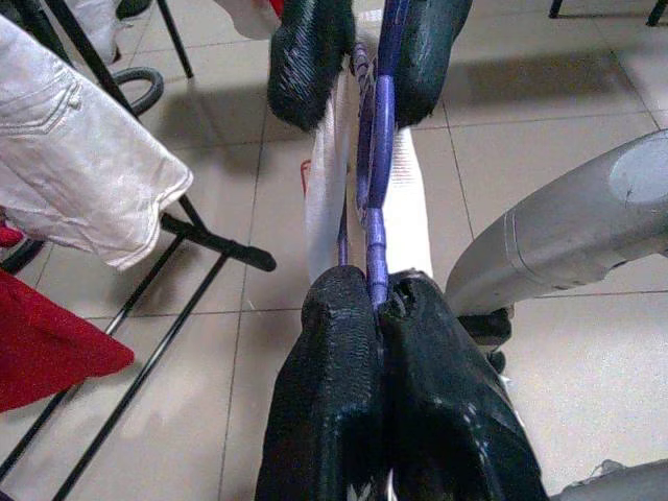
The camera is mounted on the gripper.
the point at column 90, row 357 vs the point at column 284, row 67 closest: the point at column 284, row 67
purple bar (x, y): column 374, row 213
the point at column 189, row 230–the point at column 580, row 239 distance: 89.9 centimeters
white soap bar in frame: no
